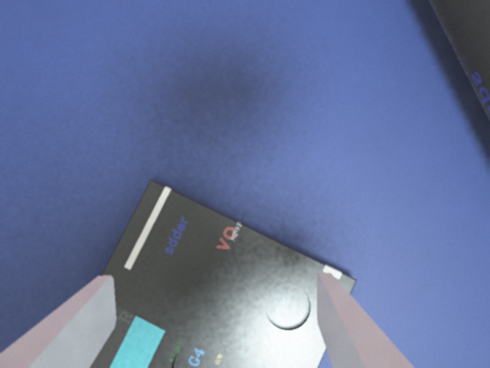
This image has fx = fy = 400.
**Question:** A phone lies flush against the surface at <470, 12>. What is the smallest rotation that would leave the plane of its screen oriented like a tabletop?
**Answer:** 80°

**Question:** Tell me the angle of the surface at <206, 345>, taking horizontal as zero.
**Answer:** 0°

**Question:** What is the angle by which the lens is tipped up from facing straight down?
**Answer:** 7°

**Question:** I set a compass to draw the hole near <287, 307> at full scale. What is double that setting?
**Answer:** 0.02 meters

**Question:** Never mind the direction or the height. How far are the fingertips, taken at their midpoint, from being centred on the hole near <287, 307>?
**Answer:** 0.03 meters

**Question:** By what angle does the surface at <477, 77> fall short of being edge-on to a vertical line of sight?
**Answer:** 13°

